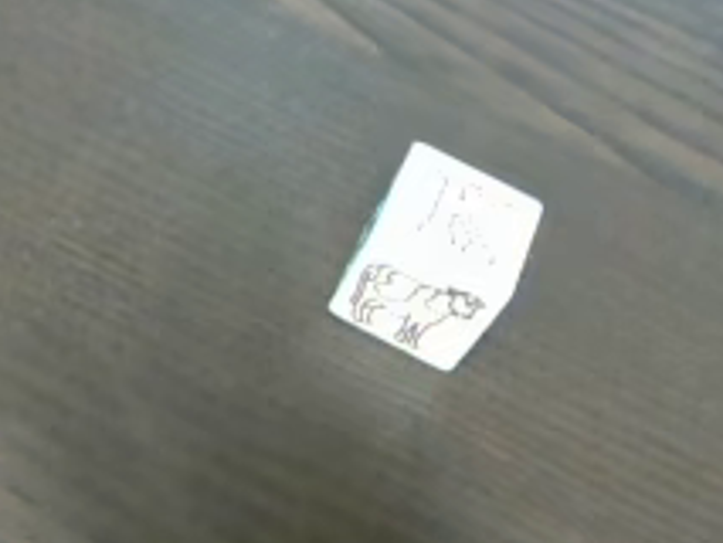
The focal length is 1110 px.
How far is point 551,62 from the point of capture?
324mm

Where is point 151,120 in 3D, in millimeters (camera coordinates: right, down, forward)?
(-50, -35, 259)

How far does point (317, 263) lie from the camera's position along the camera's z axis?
0.825 feet

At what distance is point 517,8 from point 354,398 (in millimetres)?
148

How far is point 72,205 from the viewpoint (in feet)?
0.776

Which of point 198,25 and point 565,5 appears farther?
point 565,5

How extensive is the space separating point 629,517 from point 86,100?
152 millimetres

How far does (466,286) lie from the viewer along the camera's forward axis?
22.4cm

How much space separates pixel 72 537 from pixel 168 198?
0.086m

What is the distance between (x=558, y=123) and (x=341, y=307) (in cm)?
10.0

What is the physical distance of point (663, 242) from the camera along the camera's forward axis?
0.975 ft

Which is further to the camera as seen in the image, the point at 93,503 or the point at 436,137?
the point at 436,137

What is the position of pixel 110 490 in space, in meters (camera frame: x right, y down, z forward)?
(-0.047, 0.041, 0.201)

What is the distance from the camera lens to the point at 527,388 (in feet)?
0.827

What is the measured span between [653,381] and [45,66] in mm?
159

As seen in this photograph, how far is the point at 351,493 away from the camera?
0.220m

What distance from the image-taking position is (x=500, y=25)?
327 millimetres

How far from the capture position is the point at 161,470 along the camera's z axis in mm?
207

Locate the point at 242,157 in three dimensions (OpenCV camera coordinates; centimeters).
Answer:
(-2.9, -2.6, 26.3)

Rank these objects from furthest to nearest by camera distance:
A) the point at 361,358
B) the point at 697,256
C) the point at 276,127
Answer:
the point at 697,256, the point at 276,127, the point at 361,358

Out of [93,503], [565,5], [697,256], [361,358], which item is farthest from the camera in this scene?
[565,5]

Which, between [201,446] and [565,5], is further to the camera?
[565,5]

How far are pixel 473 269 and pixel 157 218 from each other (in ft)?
0.228
